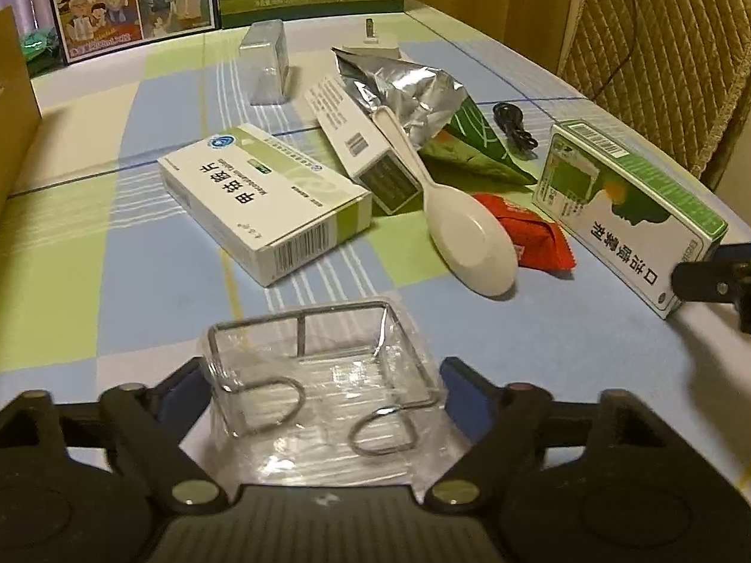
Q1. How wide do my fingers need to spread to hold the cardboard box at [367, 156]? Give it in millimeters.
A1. About 28 millimeters.

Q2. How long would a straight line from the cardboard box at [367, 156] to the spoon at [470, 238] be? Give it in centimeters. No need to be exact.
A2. It comes to 7 centimeters.

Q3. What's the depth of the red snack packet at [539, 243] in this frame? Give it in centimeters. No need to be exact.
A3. The red snack packet at [539, 243] sits about 21 centimeters away.

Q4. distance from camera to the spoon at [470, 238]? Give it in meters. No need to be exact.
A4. Roughly 0.20 meters.

